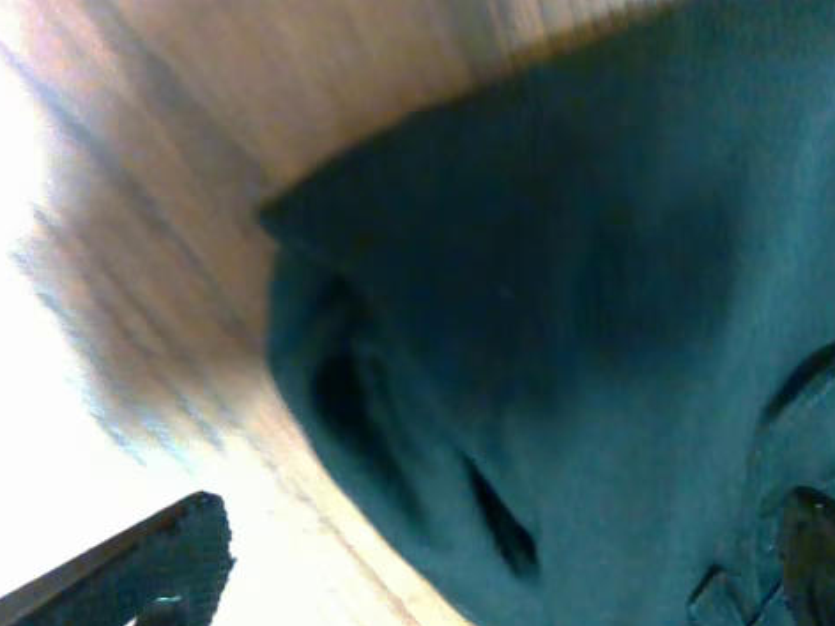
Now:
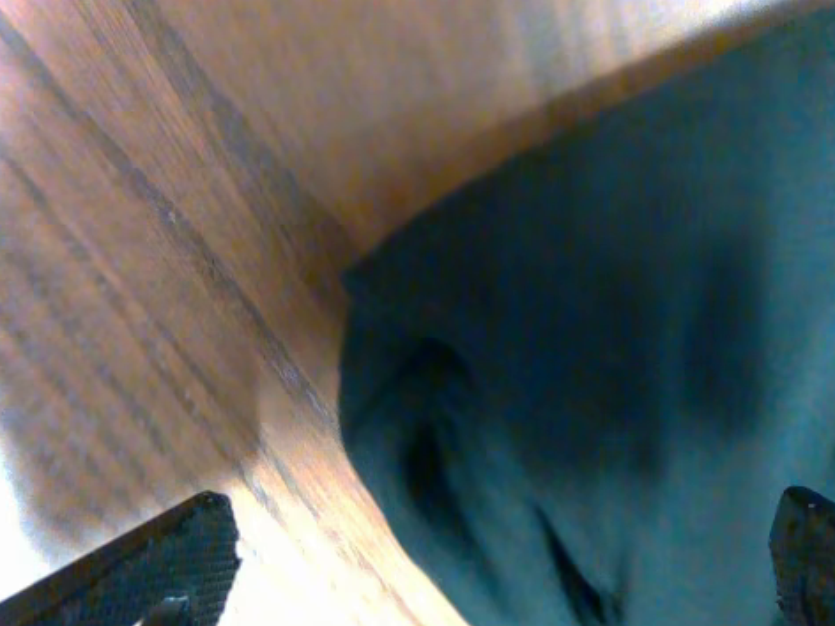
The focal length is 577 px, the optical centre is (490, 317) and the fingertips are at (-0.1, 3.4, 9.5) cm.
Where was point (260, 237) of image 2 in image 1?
[191, 181]
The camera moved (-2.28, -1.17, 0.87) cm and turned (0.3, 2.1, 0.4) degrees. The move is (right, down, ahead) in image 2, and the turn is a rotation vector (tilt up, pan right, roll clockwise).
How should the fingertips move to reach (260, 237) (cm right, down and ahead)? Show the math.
In image 1: (191, 181)
Lens distortion: small
Corrected for the turn = (191, 181) rotated by (-0.3, -2.1, -0.4) degrees = (163, 184)
Disparity in x = 163 - 260 = -97 px
Pixels from centre = 163 - 490 = -327 px
Depth = (focal length * move right - pixels from centre * move ahead) / disparity = (577 * (-2.28) - (-327) * 0.87) / (-97) = (-1315.56 - (-284.49)) / (-97) = -1031.07 / (-97) = 10.6 cm
Right of the camera = (x - centre x) * depth / focal length = (260 - 490) * 10.6 / 577 = -4.2 cm
Down from the camera = (y - centre y) * depth / focal length = (237 - 317) * 10.6 / 577 = -1.5 cm
Offset = (right, down, depth) - fingertips = (-4.2, -1.5, 10.6) - (-0.1, 3.4, 9.5) = (-4.1, -4.9, 1.1) cm
Between the fingers? no
